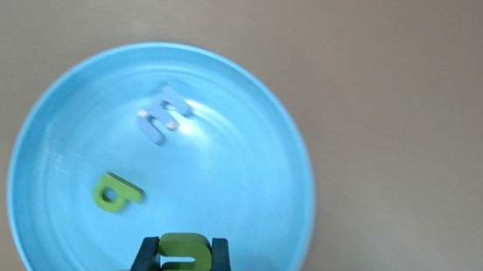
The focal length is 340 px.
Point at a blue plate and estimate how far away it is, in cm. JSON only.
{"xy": [227, 174], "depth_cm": 23.3}
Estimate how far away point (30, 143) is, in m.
0.23
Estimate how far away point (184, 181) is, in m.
0.24
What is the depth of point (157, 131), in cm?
23.2
